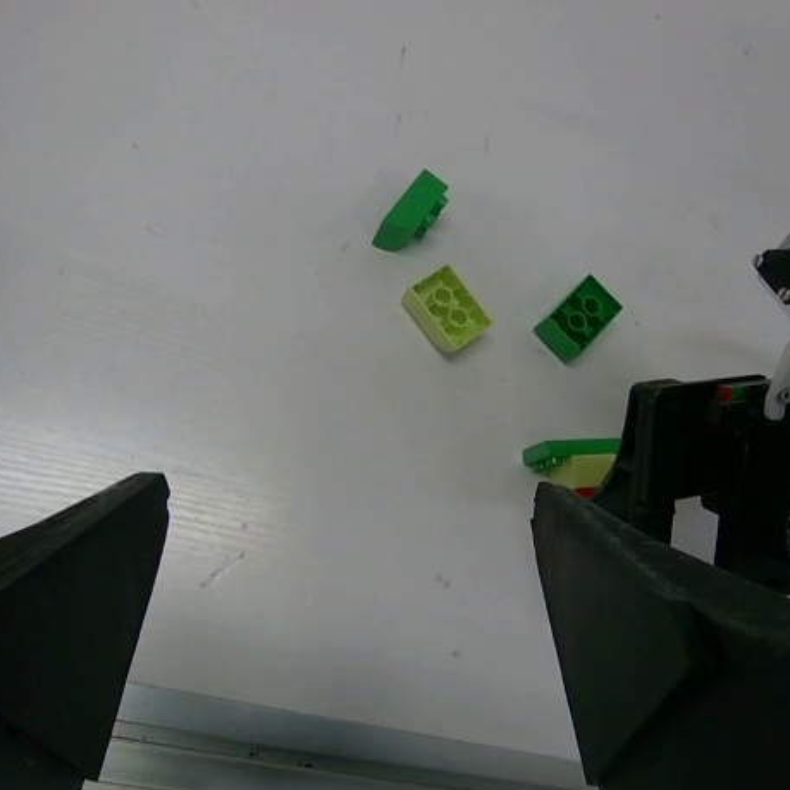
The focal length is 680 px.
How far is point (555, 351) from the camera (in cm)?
43.7
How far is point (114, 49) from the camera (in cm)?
42.1
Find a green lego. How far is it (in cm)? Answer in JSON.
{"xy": [413, 214], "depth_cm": 40.4}
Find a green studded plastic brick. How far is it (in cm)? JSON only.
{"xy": [444, 308], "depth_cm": 40.8}
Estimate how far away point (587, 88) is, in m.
0.499
